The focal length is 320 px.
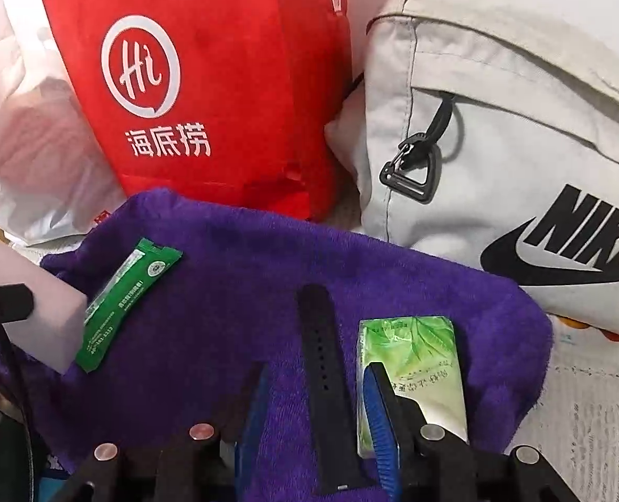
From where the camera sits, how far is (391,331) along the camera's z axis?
0.17 metres

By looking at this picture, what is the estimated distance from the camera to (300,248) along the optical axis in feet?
0.74

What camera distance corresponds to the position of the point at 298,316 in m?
0.21

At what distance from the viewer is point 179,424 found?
0.525ft

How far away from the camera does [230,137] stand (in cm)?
20.3

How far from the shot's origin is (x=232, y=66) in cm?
16.5

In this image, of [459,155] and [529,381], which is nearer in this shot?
[529,381]

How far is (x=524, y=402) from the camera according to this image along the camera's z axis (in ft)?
0.40

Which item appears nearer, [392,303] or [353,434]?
[353,434]

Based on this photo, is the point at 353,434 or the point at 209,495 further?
the point at 353,434

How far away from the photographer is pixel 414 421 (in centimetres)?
7.8

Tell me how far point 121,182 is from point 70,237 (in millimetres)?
109

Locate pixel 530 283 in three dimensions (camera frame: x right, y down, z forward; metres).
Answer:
(0.137, 0.016, 0.166)

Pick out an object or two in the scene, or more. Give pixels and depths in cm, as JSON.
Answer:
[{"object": "red Hi paper bag", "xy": [211, 69], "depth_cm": 16.9}, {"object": "pale pink sponge block", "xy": [55, 322], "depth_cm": 13.7}, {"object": "purple towel", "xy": [226, 310], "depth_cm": 21.6}, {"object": "black strap", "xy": [326, 394], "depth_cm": 16.8}, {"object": "grey Nike pouch", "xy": [541, 168], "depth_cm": 13.7}, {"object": "green tissue pack", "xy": [410, 368], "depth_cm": 14.9}]

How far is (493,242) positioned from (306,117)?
0.14 meters

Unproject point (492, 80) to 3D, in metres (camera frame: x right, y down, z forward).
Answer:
(0.096, -0.095, 0.135)

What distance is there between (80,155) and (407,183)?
329 millimetres

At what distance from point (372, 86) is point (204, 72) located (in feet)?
0.34
